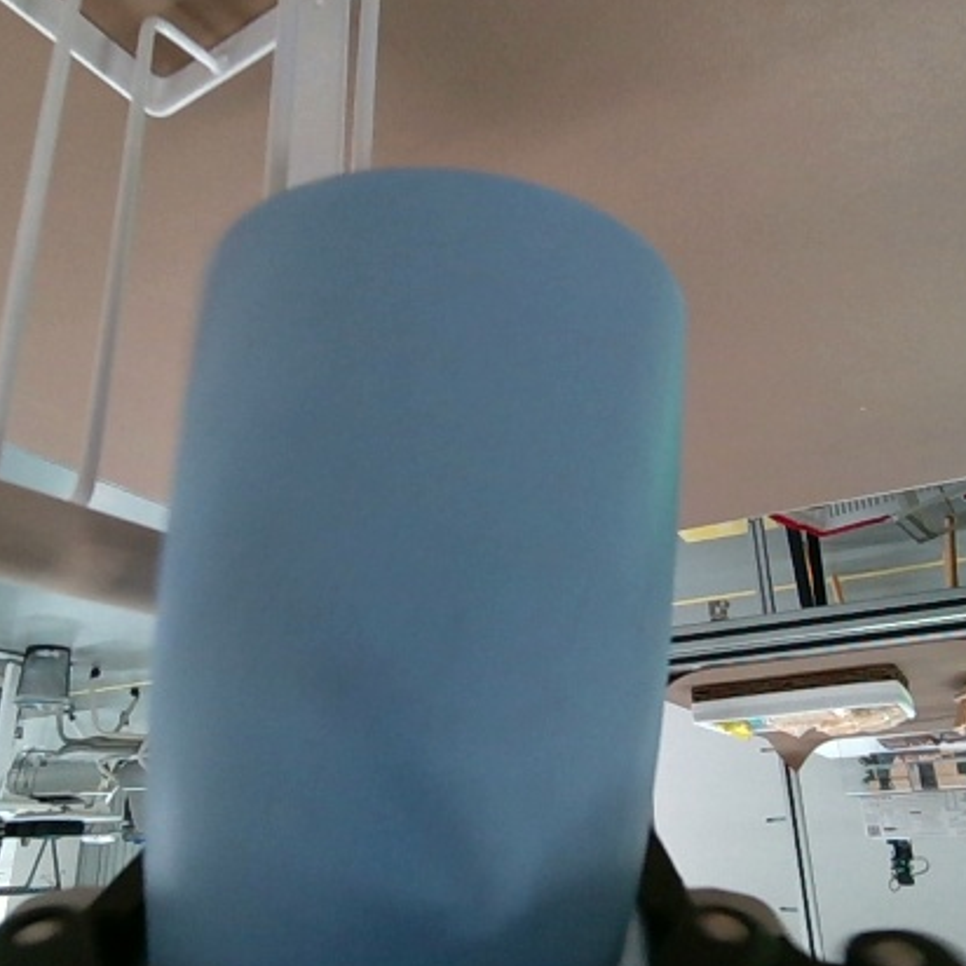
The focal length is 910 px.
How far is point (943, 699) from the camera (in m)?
1.418
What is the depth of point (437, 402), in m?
0.092
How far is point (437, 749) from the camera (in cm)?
9.1
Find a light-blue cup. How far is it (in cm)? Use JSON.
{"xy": [423, 617], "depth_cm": 9.1}
